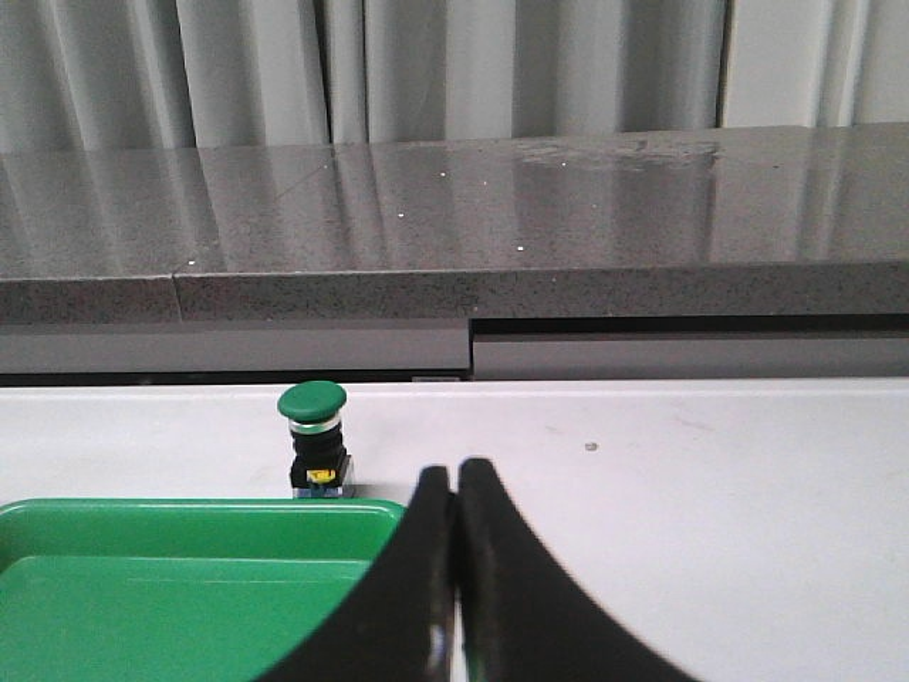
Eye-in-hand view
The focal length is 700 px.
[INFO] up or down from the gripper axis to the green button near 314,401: down
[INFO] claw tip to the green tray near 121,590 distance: 32.7 cm
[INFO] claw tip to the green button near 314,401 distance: 28.8 cm
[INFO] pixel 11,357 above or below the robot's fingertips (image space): above
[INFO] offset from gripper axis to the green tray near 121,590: 17.7 cm left / 19.0 cm down
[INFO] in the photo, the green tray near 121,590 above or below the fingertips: below
